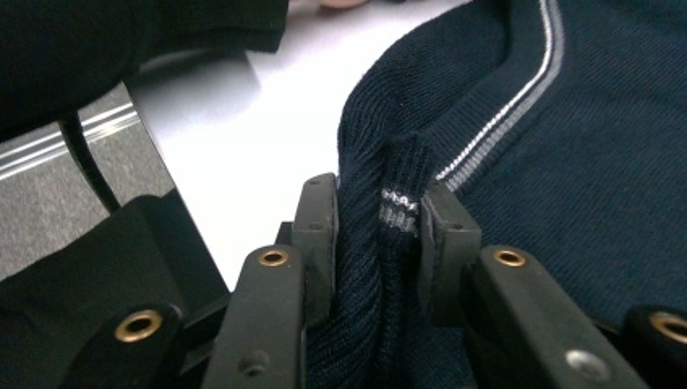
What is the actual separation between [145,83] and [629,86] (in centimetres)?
20.8

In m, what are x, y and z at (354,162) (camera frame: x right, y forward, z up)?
(0.003, 0.099, 0.009)

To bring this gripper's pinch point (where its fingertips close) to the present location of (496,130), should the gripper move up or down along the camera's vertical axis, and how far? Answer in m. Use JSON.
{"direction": "up", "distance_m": 0.027}

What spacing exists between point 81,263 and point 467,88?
19.7 cm

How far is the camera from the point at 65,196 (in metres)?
0.865

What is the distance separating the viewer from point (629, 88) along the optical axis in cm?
14.0

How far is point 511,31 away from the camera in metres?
0.167

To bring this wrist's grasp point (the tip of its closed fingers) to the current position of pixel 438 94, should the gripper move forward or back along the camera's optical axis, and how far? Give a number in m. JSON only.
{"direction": "forward", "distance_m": 0.026}

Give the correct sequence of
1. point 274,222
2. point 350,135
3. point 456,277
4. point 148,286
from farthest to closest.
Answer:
1. point 148,286
2. point 274,222
3. point 350,135
4. point 456,277

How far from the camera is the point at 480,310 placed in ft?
0.220

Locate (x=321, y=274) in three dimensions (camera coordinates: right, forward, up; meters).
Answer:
(-0.005, 0.078, -0.018)

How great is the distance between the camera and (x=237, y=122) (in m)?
0.153

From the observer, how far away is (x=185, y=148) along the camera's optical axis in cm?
14.7

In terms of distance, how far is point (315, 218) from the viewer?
0.269ft

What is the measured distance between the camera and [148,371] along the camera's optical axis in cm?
4.9

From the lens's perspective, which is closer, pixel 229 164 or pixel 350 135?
pixel 350 135

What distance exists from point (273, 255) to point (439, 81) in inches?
4.17

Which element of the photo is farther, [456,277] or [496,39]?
[496,39]

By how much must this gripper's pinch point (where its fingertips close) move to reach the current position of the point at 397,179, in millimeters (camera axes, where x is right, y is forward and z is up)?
(6, -17, 11)

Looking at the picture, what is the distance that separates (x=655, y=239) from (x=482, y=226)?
4.9cm

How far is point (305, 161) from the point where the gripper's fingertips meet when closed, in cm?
4.7

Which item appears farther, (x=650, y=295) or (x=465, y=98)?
(x=465, y=98)

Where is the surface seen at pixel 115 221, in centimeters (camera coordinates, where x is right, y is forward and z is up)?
(-11.9, 18.3, -1.4)

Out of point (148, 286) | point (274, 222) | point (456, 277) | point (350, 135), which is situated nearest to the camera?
point (456, 277)

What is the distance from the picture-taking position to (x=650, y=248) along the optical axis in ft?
0.312

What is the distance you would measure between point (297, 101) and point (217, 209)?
6.0 cm

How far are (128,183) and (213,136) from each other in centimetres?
89.0
